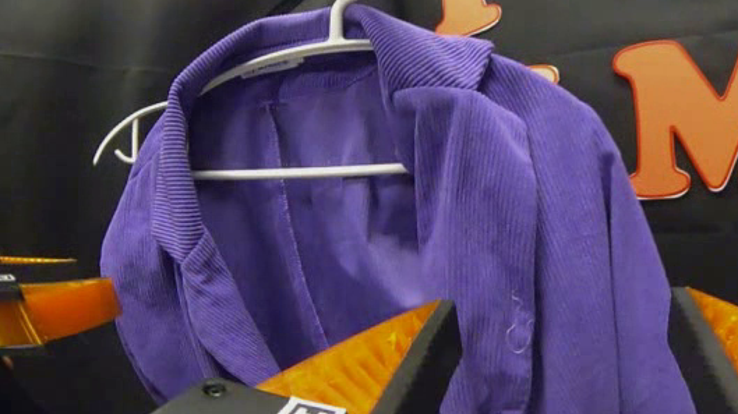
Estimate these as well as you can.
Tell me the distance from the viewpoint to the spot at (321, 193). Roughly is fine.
34 centimeters

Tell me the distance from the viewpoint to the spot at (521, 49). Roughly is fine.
80 centimeters

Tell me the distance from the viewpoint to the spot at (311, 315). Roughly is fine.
37 centimeters

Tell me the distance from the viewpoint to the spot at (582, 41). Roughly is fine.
70 centimeters

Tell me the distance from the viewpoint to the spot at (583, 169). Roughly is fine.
25 centimeters

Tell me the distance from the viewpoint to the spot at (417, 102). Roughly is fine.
26 centimeters

